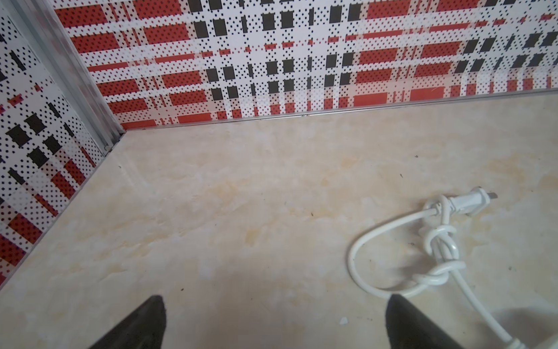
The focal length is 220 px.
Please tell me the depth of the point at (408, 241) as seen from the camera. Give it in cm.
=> ~22.0cm
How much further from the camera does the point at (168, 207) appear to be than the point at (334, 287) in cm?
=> ~8.2cm
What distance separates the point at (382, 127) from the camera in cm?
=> ~37.2cm
